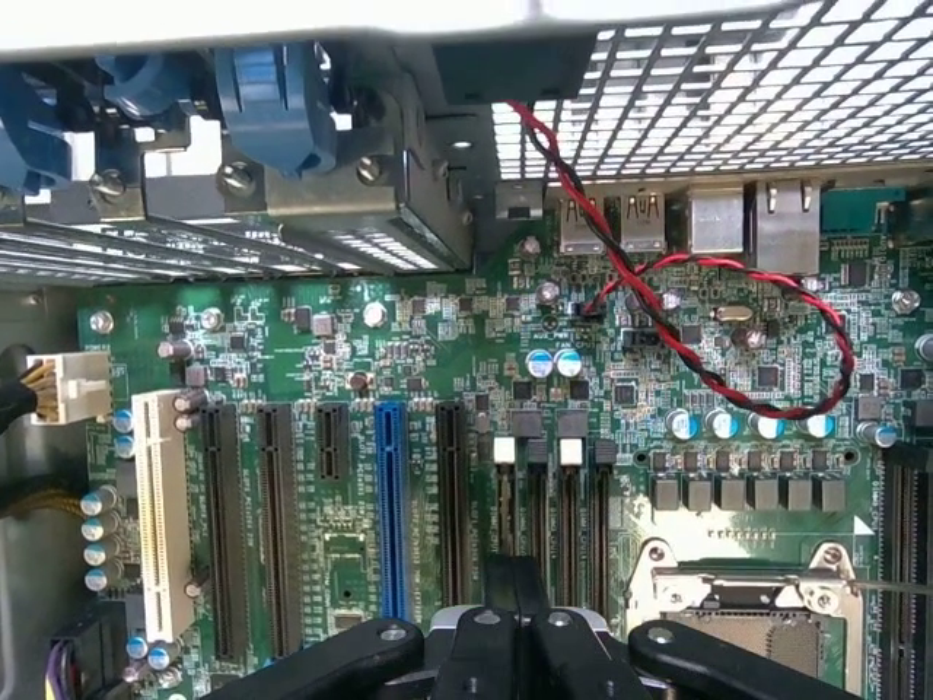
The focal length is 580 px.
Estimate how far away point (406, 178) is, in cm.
8.5
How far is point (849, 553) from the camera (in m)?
0.187
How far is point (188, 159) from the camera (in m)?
0.087
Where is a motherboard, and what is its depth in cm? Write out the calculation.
Location: (354, 436)
Edge pixels: (88, 456), (881, 453)
Apparent size = sqrt((881 - 88)**2 + (456 - 453)**2) = 793 px
True size ~ 27.5 cm
Distance = focal length * true size / apparent size = 580 * 27.5 / 793 = 20.1 cm
